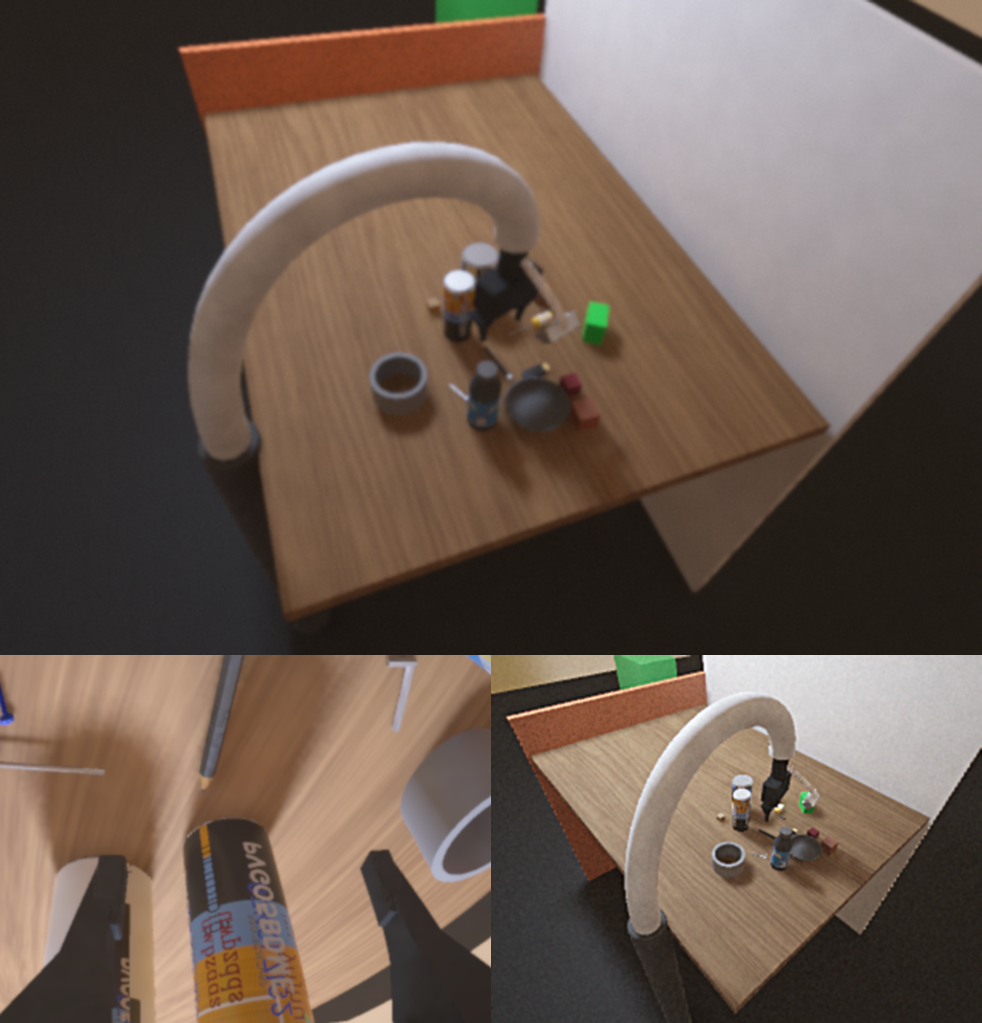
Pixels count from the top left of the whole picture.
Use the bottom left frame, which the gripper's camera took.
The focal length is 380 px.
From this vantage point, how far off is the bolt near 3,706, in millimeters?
134 millimeters

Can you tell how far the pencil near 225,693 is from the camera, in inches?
5.9 inches

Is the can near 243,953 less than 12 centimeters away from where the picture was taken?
nope

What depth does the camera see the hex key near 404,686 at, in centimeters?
16.8 centimeters

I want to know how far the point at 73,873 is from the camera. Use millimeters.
214 millimeters

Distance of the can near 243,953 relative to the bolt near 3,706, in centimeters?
15.0 centimeters

